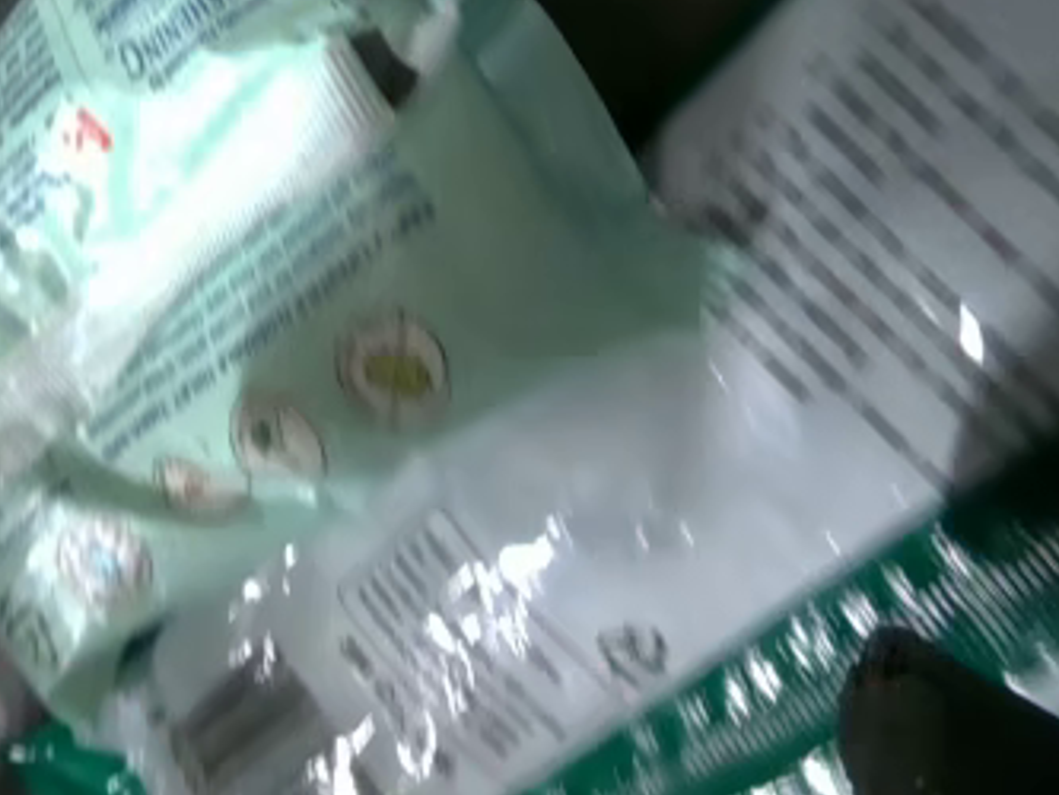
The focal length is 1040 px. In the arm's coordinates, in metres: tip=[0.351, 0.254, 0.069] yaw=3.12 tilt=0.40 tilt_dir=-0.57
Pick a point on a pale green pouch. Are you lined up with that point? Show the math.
Pale green pouch: pixel (300, 351)
Spot straight below the gripper: (492, 526)
Offset right in the image ≈ -0.020 m
Offset up in the image ≈ 0.023 m
Image right, in the arm's axes = (cos(yaw), sin(yaw)) = (cos(3.12), sin(3.12)) = (-1.000, 0.022)
Image up, in the arm's axes = (-sin(yaw), cos(yaw)) = (-0.022, -1.000)
Move = offset right × image right + offset up × image up = -0.020 × (-1.000, 0.022) + 0.023 × (-0.022, -1.000) = (0.019, -0.023) m
New position = tip + move = (0.351, 0.254) + (0.019, -0.023) = (0.370, 0.231) m
Distance to move = √(0.019² + (-0.023)²) = 0.030 m
Lined up (within 0.02 m)? 0.030 ≥ 0.02, so no
